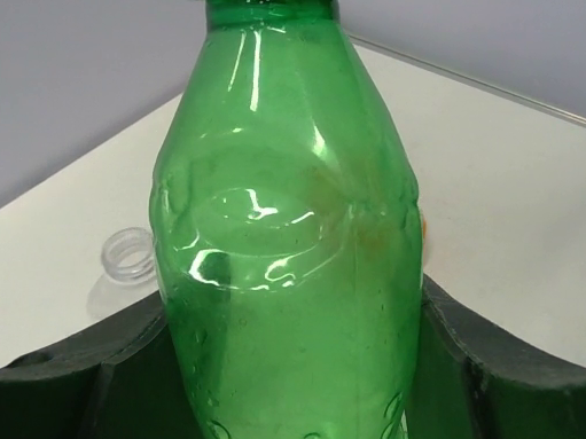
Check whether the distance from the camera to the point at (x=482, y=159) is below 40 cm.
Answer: No
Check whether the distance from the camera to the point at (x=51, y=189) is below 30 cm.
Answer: No
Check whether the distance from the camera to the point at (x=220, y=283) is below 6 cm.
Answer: No
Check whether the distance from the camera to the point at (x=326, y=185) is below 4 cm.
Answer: No
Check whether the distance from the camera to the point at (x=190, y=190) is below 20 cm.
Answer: Yes
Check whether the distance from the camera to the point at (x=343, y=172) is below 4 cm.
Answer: No
